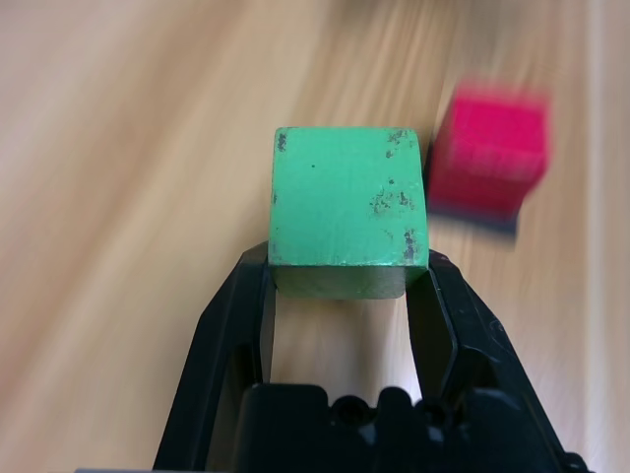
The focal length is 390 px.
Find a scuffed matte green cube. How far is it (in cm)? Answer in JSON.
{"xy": [348, 197], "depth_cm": 9.5}
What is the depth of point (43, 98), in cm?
21.8
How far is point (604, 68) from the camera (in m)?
0.214
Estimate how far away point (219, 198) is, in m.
0.186
